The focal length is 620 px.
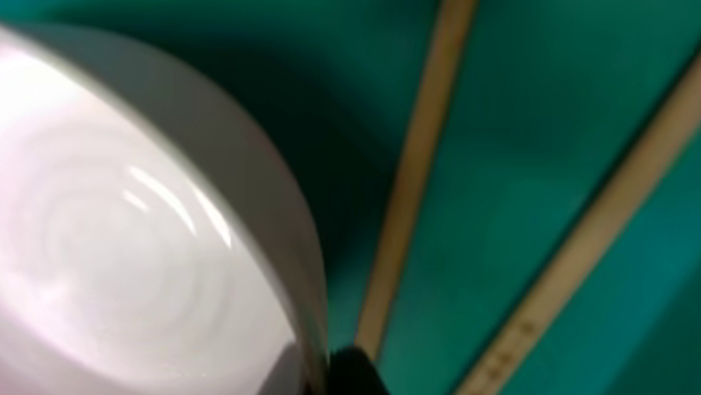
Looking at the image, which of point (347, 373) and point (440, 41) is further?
point (440, 41)

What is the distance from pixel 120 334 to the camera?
14.5 centimetres

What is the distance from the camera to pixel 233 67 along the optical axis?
0.138 meters

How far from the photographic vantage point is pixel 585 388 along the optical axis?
0.482ft

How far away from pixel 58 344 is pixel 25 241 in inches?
1.05

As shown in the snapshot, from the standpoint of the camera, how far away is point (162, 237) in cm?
13.5

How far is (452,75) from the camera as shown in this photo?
13.0cm

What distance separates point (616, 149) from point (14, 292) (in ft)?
0.459

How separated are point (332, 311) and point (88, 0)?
94mm

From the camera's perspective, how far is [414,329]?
0.150 metres

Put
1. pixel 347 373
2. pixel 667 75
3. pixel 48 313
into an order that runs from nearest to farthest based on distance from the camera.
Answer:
pixel 347 373 < pixel 667 75 < pixel 48 313

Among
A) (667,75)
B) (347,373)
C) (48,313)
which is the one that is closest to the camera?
(347,373)

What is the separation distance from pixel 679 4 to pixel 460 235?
6.3cm

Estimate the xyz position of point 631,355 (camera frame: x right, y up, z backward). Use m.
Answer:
(0.062, -0.035, -0.142)

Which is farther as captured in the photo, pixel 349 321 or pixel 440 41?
pixel 349 321

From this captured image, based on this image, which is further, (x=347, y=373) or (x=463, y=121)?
(x=463, y=121)

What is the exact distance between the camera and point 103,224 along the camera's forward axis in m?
0.136

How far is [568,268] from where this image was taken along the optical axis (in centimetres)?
13.8

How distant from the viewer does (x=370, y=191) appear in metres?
0.142

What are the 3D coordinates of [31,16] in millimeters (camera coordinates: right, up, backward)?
(-77, 44, -143)

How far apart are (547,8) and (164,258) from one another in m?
0.096

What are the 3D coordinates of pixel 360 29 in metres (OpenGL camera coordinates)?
(0.002, 0.036, -0.130)
